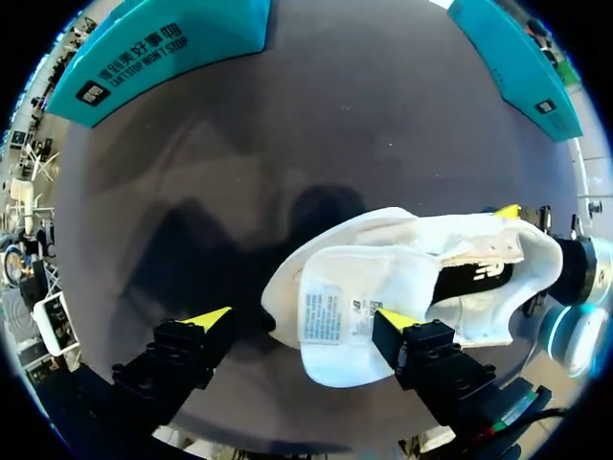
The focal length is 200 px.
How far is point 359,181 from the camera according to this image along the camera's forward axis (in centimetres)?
17.7

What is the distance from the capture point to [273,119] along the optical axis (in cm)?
17.3

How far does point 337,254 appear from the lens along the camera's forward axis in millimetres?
112

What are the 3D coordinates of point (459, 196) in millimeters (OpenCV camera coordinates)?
(172, -42, 176)

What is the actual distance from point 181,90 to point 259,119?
0.130 metres

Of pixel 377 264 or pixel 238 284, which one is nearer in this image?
pixel 377 264

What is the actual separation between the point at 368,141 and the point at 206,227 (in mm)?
178

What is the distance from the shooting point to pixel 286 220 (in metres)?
0.180

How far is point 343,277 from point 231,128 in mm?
174

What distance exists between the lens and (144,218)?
0.182 meters

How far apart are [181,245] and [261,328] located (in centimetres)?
11.9

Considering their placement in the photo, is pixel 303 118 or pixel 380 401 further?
pixel 380 401

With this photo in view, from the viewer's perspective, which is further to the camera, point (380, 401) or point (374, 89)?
point (380, 401)

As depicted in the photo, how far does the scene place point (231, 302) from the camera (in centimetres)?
18.6

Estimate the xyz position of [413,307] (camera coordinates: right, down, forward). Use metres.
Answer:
(0.063, 0.042, 0.100)

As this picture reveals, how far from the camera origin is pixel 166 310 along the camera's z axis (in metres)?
0.189

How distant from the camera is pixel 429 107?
16.9 centimetres
